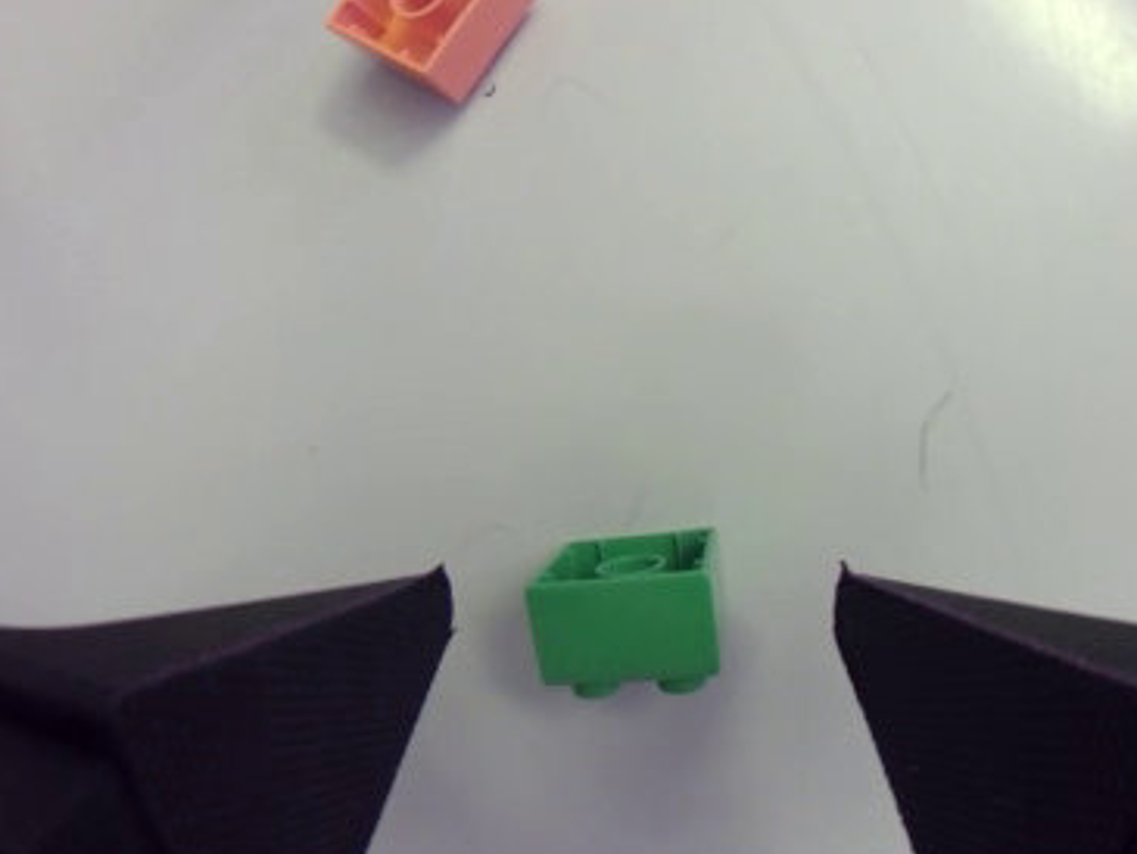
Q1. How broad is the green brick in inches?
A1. About 1.2 in

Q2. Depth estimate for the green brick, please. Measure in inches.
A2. About 4.5 in

